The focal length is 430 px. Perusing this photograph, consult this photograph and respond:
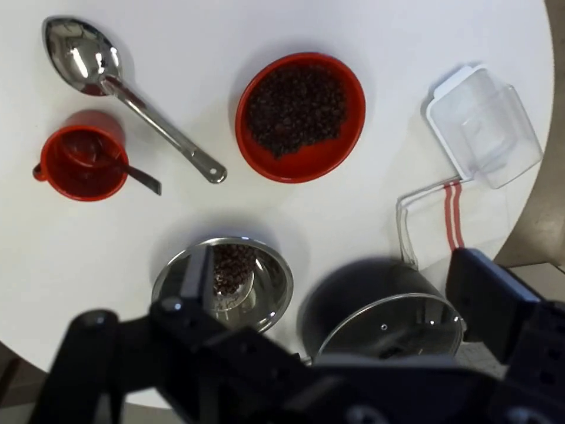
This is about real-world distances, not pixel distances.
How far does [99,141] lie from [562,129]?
5.518ft

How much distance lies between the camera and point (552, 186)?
1.762 m

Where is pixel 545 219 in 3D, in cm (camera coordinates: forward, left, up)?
(184.2, -105.7, -3.2)

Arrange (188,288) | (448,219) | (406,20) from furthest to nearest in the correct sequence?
1. (448,219)
2. (406,20)
3. (188,288)

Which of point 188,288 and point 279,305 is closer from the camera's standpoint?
point 188,288

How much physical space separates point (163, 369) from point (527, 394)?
0.269ft

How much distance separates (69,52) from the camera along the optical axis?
1.501ft

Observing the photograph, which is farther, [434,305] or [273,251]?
[434,305]

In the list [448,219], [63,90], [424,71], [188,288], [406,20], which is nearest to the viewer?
[188,288]

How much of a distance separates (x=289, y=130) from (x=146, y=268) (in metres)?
0.292

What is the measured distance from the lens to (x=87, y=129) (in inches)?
19.05

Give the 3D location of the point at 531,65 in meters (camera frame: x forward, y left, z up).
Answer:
(0.619, -0.337, 0.199)

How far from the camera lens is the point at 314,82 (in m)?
0.536

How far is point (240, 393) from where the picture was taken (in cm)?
8.7

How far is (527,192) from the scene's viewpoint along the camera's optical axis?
71.5 centimetres

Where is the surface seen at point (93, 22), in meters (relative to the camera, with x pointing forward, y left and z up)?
(0.459, 0.208, 0.209)

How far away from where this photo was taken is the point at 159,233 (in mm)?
605

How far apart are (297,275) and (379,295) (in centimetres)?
13.9

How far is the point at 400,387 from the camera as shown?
93 millimetres

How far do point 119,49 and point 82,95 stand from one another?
0.070 meters

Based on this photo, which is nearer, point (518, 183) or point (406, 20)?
point (406, 20)

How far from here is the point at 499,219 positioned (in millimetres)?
728

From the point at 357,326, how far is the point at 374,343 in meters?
0.043
